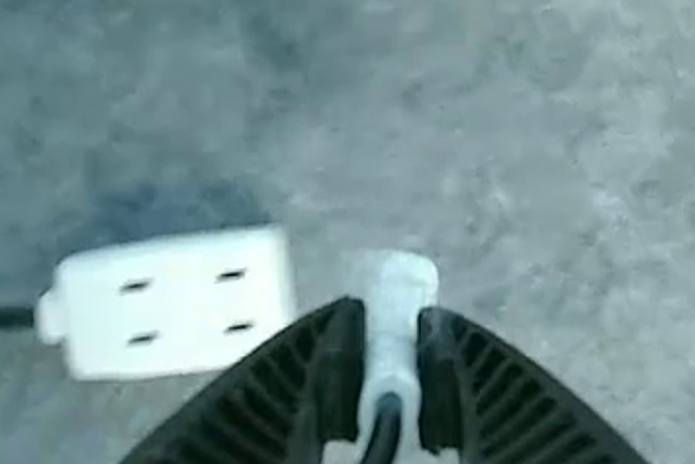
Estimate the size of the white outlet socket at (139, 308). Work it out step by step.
Actual size: about 6.0 cm
Edge pixels: (33, 320), (294, 292)
Size in pixels = sqrt((294 - 33)^2 + (320 - 292)^2) = 262 px
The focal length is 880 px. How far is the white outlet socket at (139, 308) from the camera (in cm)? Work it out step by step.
Distance from the camera = focal length * actual size / size in pixels = 880 * 6.0 / 262 = 20.2 cm
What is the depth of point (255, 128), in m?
0.212
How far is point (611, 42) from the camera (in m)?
0.210
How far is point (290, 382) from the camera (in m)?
0.111
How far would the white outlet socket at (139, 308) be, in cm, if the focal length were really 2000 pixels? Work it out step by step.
Distance from the camera = focal length * actual size / size in pixels = 2000 * 6.0 / 262 = 45.8 cm
